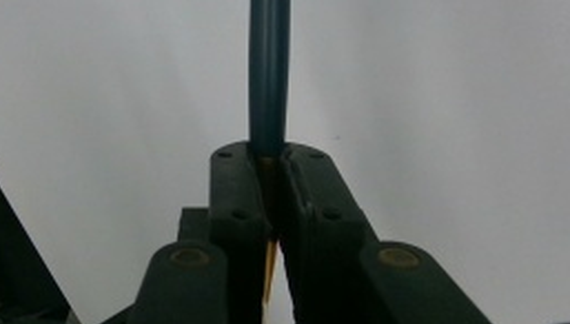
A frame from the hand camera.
- the spot at column 482, row 152 depth from viewpoint (cm): 19
- the spot at column 391, row 160 depth (from camera) (cm): 19
- the spot at column 418, row 191 depth (cm): 19
- camera-to-spot at column 78, row 32 distance (cm): 17
